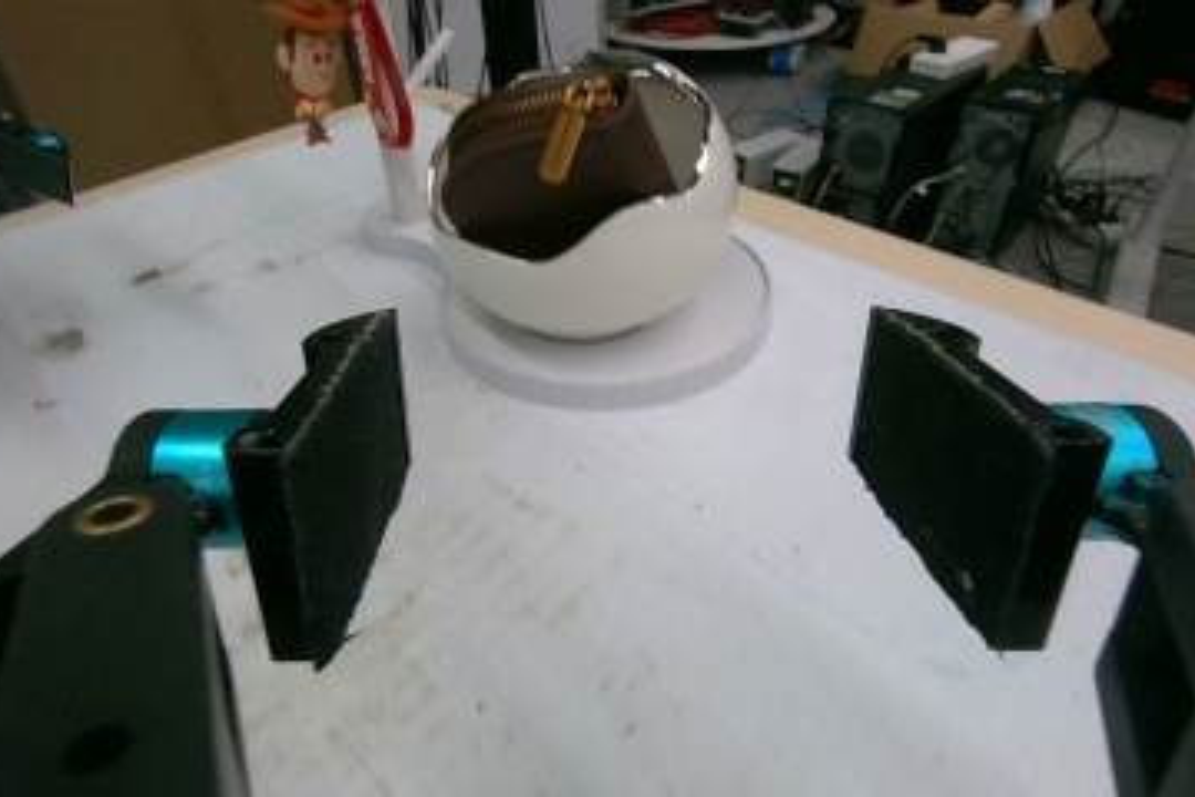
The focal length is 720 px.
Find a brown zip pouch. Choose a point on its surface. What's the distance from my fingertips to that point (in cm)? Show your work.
Where the fingertips would meet: pixel (630, 439), depth ≈ 11.2 cm
Brown zip pouch: pixel (556, 157), depth ≈ 24.5 cm
Ahead = object depth − fingertip depth = 24.5 − 11.2 = 13.3 cm
Right of the fingertips ≈ -1.5 cm
Down from the fingertips ≈ -8.8 cm
Total distance = √(ahead² + right² + down²) = √(13.3² + (-1.5)² + (-8.8)²) = 16.0 cm
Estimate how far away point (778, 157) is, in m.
1.756
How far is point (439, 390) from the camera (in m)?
0.328
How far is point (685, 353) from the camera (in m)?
0.318
